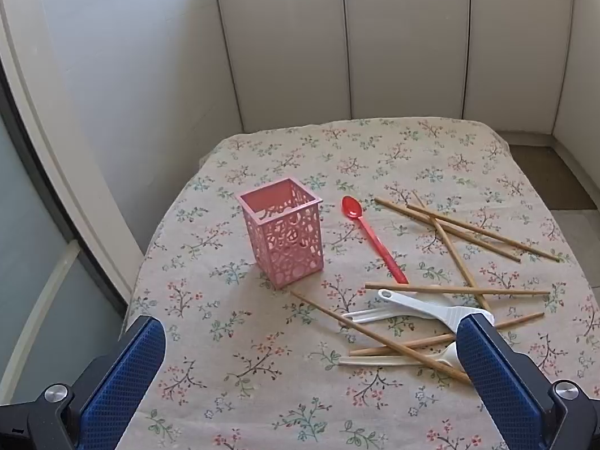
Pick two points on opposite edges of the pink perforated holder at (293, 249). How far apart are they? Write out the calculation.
Real size ≈ 12.2 cm
Edge pixels: (273, 182), (302, 277)
Size in the image = √((302 - 273)² + (277 - 182)²) = 99 px
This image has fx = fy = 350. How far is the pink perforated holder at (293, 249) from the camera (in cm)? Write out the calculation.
Depth = focal length · real size / size in the image = 350 · 12.2 / 99 = 43.1 cm
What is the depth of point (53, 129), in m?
0.279
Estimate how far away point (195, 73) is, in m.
0.863
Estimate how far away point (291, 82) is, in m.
1.130
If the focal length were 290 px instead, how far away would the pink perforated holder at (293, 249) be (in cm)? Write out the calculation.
Depth = focal length · real size / size in the image = 290 · 12.2 / 99 = 35.7 cm
